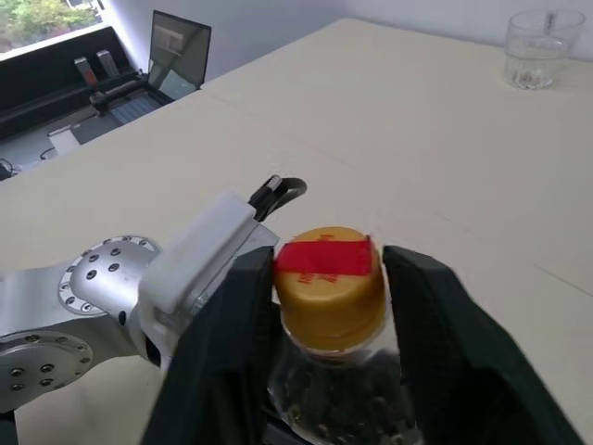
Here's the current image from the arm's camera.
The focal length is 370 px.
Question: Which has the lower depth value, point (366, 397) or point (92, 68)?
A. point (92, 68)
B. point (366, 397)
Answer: B.

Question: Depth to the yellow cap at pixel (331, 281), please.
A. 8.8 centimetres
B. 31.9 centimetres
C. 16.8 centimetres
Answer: A.

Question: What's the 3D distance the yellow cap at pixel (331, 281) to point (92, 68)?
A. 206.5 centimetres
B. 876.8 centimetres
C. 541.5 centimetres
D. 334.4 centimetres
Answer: A.

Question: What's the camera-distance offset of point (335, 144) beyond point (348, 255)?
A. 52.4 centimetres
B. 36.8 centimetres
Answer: B.

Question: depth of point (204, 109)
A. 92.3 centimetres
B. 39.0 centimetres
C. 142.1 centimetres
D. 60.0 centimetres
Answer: D.

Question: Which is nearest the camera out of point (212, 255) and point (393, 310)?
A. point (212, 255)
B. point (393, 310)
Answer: B.

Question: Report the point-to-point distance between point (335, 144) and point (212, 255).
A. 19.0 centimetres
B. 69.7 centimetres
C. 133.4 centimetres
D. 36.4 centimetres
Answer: D.

